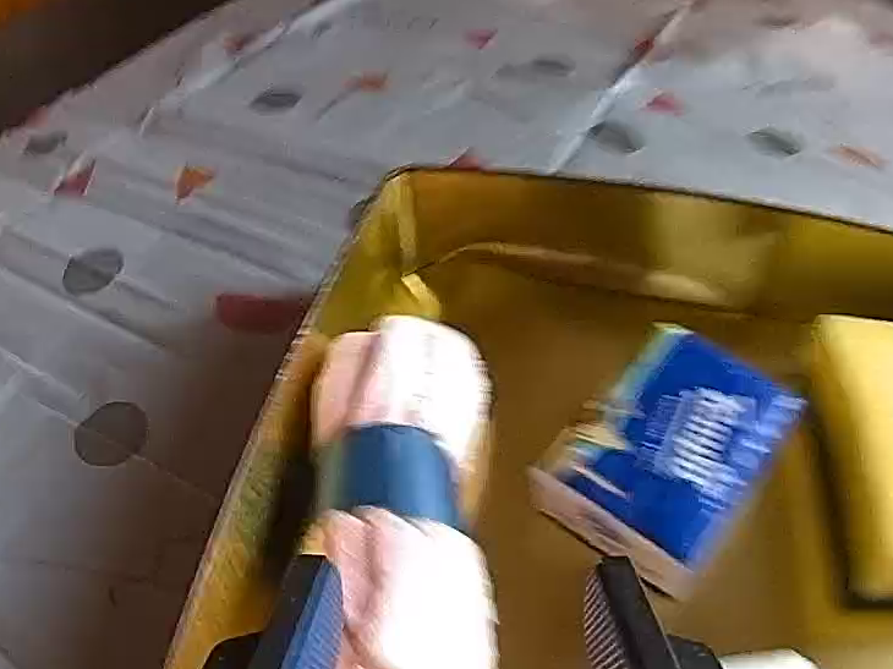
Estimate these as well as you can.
Operator: Which horizontal direction must the blue tissue pack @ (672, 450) itself travel to be centred in the picture?
Robot: Left.
Operator: Does the blue tissue pack measure under 0.073 metres across? Answer yes or no.
Robot: Yes.
